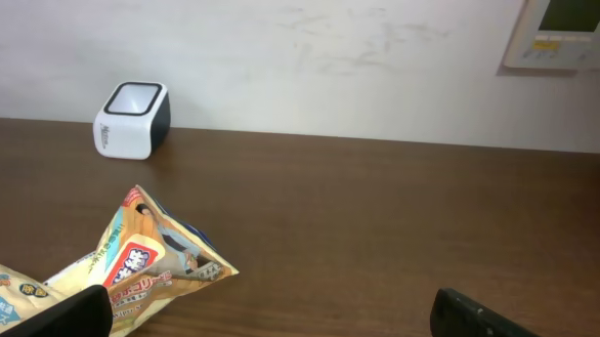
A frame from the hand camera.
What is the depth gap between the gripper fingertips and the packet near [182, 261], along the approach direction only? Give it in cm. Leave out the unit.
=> 12.5
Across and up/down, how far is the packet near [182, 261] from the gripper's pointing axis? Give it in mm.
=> left by 64 / down by 82
